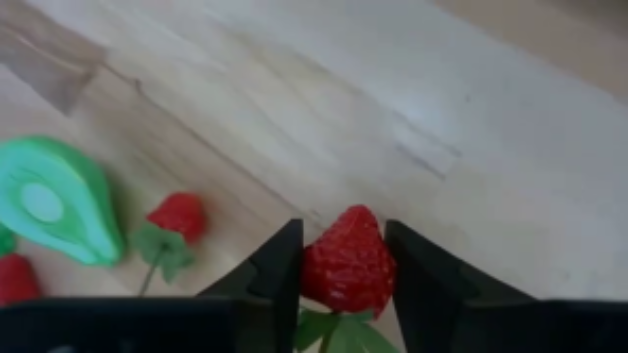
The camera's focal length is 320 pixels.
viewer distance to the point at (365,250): 9.0 cm.
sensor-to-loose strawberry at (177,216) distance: 12.6 cm.
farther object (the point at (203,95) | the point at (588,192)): The point at (203,95).
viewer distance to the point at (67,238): 13.8 cm.
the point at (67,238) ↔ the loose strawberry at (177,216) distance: 5.5 cm.
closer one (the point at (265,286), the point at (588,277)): The point at (265,286).
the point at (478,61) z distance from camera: 12.1 cm.
